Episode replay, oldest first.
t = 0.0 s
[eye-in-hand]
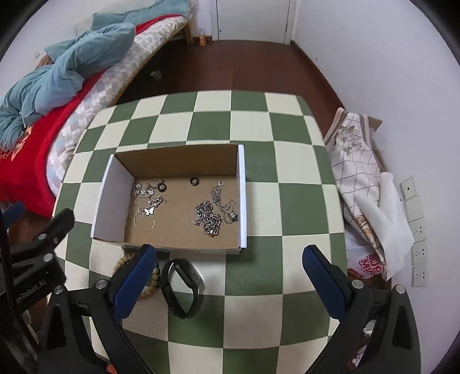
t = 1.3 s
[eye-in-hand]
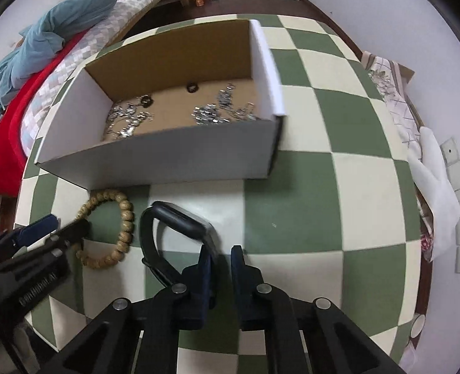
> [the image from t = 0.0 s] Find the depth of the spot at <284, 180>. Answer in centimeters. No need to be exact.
26 centimetres
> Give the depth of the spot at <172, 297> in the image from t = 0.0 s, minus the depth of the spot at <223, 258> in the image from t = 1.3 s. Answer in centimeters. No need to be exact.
6 centimetres
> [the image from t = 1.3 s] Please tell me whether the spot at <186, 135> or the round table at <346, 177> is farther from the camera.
the round table at <346, 177>
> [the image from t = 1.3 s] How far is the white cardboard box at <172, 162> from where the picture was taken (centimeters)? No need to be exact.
12 centimetres
